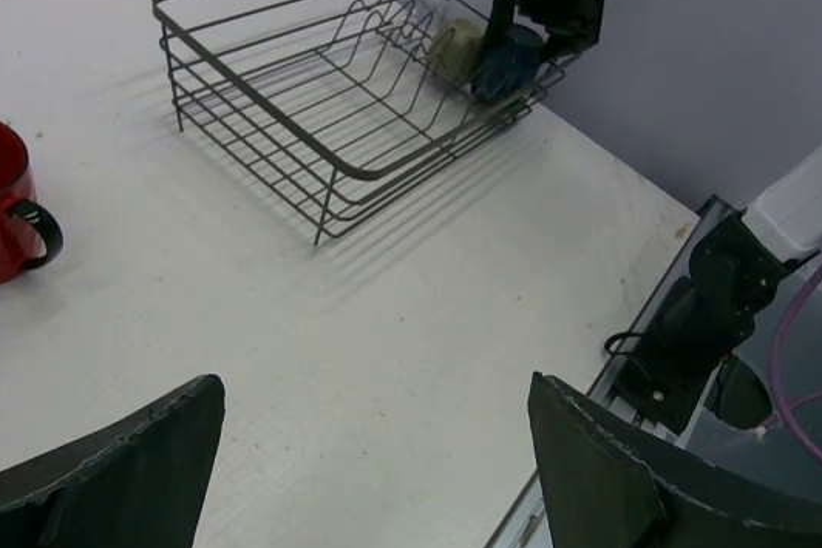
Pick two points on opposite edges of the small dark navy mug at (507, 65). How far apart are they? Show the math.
True size ≈ 5.3 cm
Edge pixels: (491, 51), (526, 83)
Size in pixels = √((526 − 491)² + (83 − 51)²) = 47 px
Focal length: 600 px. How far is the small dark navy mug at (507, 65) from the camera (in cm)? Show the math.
Distance from the camera = focal length × true size / size in pixels = 600 × 5.3 / 47 = 67.7 cm
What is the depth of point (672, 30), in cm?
70.0
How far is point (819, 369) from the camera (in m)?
0.639
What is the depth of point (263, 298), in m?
0.476
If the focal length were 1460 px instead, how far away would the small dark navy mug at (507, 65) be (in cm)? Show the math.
Distance from the camera = focal length × true size / size in pixels = 1460 × 5.3 / 47 = 164.6 cm
